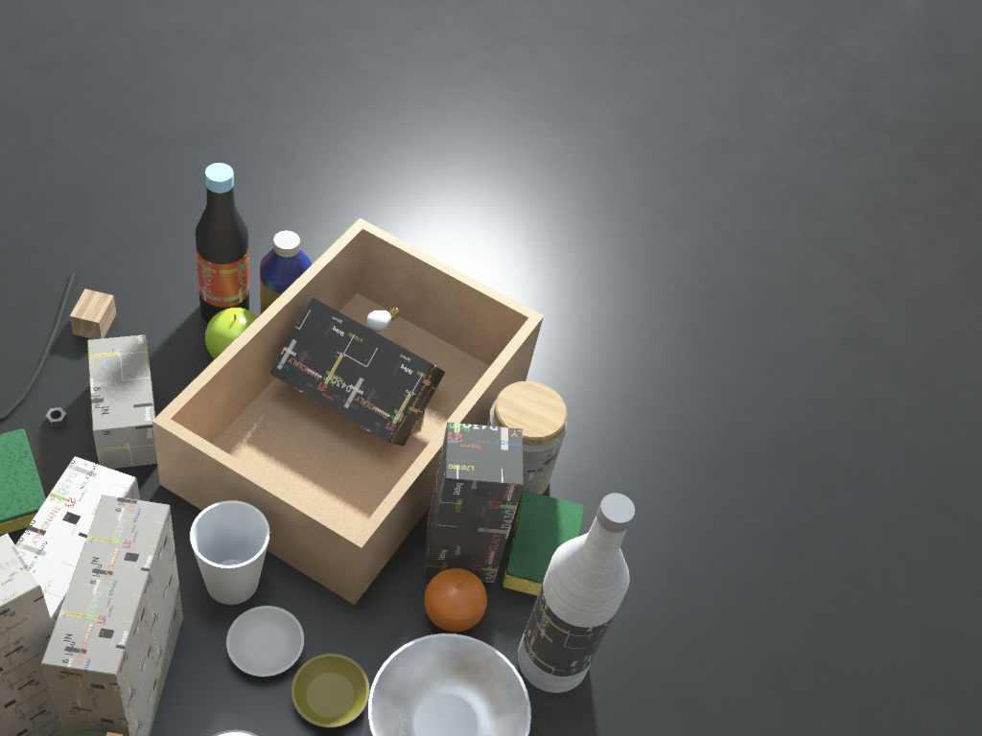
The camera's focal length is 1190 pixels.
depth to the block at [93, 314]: 4.6 feet.
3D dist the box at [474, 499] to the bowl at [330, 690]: 0.8 feet.
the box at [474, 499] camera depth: 3.8 feet.
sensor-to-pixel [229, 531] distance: 4.0 feet.
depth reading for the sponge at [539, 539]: 4.3 feet.
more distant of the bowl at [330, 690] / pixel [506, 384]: Pixel [506, 384].
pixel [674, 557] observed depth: 4.4 feet.
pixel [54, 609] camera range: 3.7 feet.
